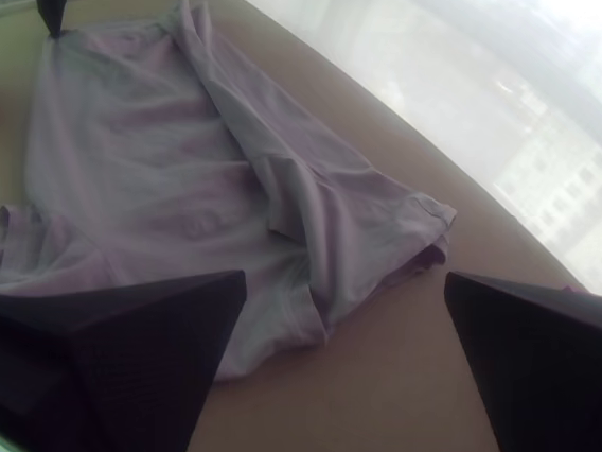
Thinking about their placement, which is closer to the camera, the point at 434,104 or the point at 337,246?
the point at 337,246

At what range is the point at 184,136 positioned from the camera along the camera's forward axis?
39.8 cm

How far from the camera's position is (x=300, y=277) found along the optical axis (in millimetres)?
317

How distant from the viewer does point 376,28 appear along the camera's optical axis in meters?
0.76

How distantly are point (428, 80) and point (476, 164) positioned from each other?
0.22 meters

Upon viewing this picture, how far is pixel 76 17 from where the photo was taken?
20.21 inches

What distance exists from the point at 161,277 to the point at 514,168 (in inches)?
26.85

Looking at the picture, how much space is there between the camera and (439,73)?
2.294 ft

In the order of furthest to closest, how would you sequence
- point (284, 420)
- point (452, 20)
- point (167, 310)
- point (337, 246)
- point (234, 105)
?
1. point (452, 20)
2. point (234, 105)
3. point (337, 246)
4. point (284, 420)
5. point (167, 310)

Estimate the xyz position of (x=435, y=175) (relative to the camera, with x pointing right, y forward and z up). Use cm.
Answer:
(19.1, 49.3, 7.1)

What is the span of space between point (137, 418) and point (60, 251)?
0.26 m

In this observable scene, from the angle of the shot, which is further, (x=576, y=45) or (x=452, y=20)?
(x=452, y=20)

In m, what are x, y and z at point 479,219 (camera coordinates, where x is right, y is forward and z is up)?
(0.245, 0.462, 0.006)

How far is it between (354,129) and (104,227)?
1.187 ft

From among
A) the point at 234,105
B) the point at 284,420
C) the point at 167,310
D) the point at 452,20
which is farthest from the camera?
the point at 452,20

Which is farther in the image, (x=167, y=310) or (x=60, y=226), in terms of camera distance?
(x=60, y=226)

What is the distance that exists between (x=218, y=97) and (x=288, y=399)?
1.155 feet

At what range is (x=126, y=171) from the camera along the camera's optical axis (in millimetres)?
349

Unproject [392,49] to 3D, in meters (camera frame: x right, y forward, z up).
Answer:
(0.207, 0.759, 0.411)

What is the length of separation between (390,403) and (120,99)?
458 millimetres

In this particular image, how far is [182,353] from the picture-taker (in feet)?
0.26

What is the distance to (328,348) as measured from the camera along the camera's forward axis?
29.6 centimetres

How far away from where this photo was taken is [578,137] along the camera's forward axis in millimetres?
529
